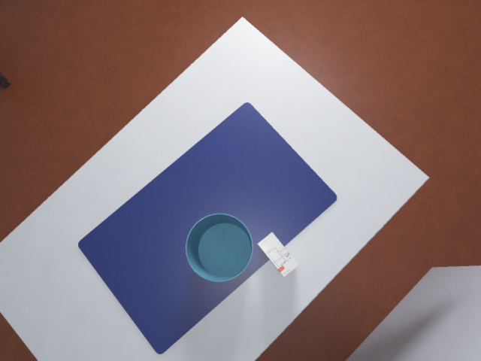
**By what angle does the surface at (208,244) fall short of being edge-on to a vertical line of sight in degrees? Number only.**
90

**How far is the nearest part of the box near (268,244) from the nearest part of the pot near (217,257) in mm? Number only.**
10

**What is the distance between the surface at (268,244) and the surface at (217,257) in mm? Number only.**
164

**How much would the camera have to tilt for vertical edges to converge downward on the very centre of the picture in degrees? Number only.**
13

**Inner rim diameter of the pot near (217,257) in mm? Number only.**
139

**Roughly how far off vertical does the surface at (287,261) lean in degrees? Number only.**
90

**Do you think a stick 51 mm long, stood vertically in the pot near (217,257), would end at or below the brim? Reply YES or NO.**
YES

